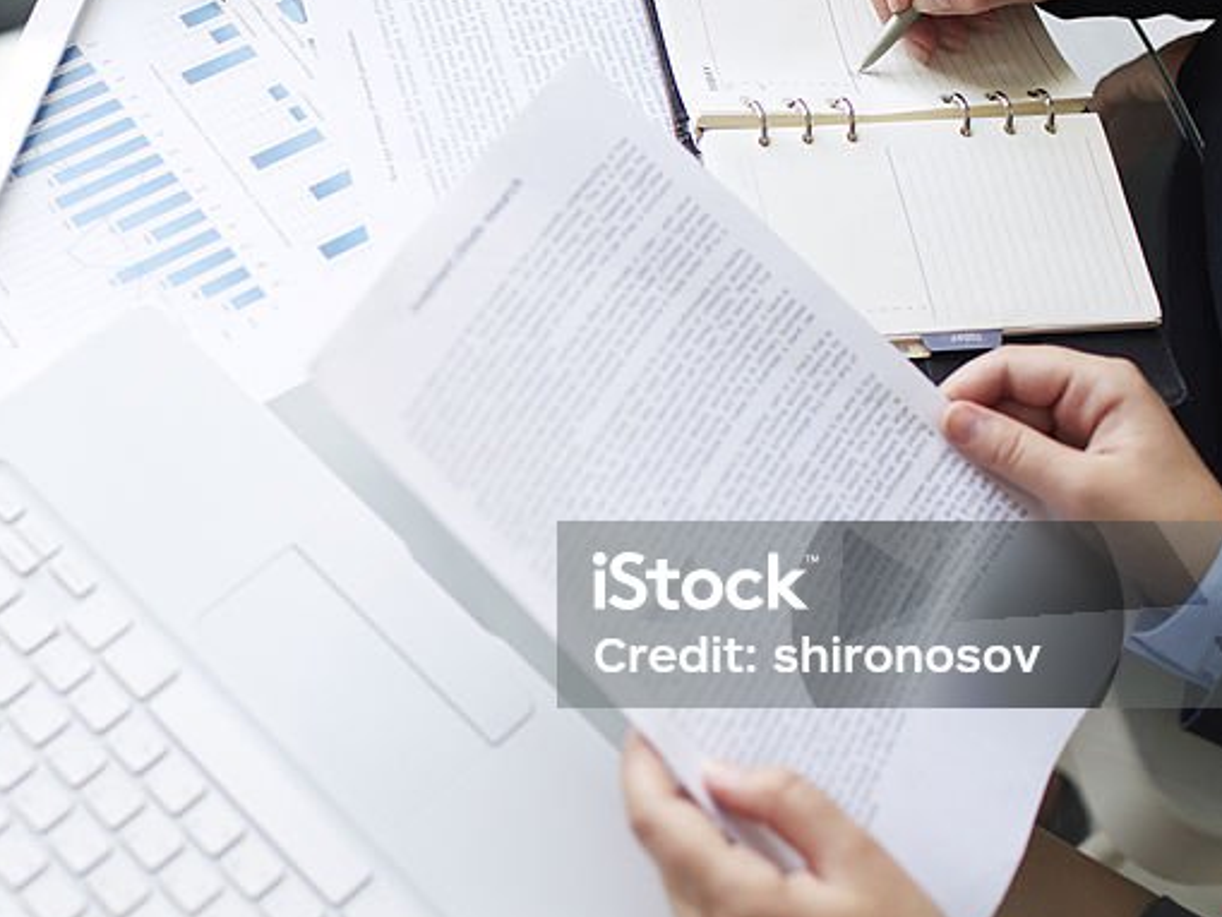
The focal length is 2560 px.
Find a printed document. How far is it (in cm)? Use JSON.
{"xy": [690, 423], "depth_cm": 77.7}
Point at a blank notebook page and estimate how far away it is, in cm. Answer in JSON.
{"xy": [951, 224], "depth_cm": 87.4}
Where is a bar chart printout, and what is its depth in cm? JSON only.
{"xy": [169, 198], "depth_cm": 87.9}
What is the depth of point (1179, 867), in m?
0.848
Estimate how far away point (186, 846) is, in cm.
76.5
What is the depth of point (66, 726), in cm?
77.9
